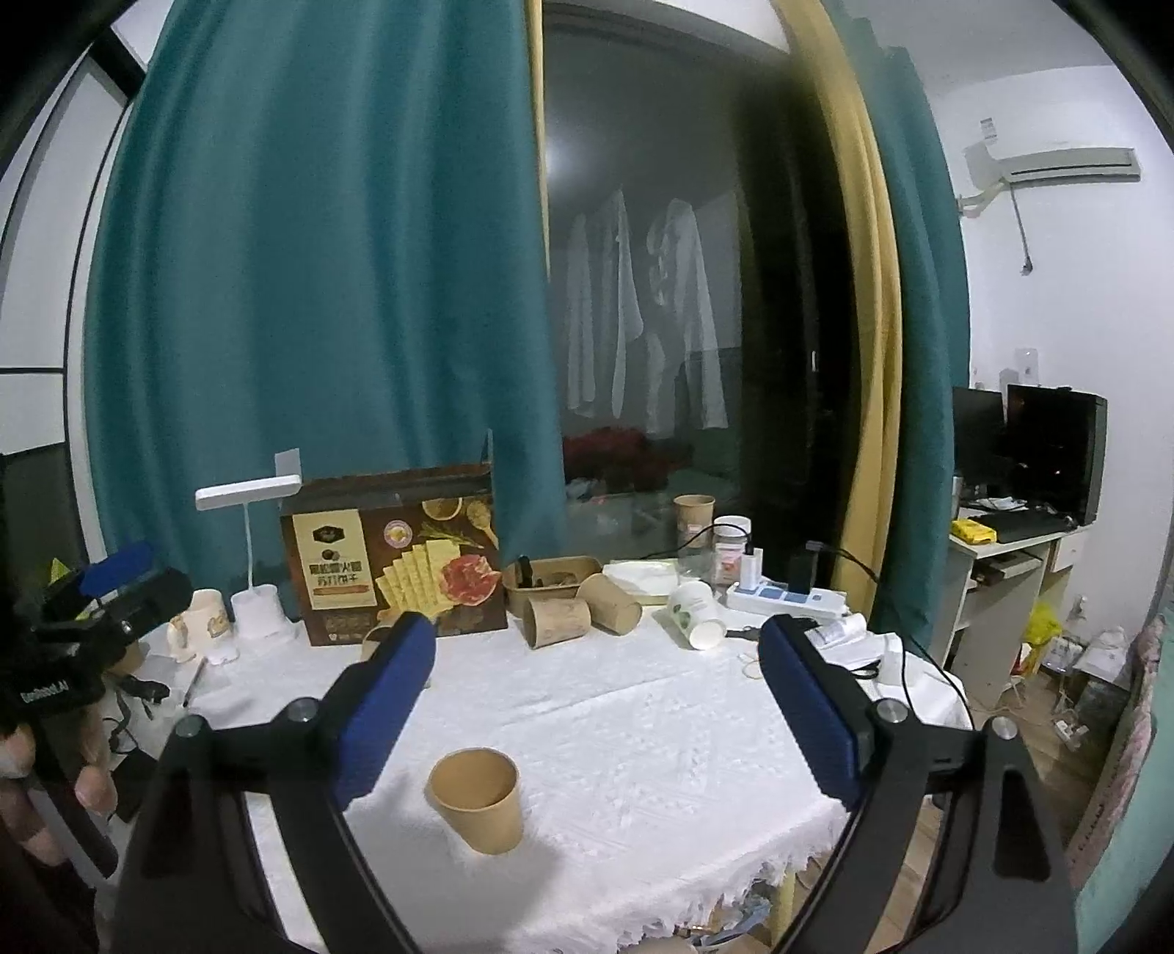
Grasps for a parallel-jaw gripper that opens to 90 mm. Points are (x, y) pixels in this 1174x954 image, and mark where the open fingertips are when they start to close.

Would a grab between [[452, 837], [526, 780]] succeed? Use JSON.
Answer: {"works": true}

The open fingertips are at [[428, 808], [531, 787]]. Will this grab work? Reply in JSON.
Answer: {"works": true}

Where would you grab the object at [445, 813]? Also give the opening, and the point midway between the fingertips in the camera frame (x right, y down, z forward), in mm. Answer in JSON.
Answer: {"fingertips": [[426, 810], [531, 786]], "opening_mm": 90, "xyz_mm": [-92, 248, 291]}

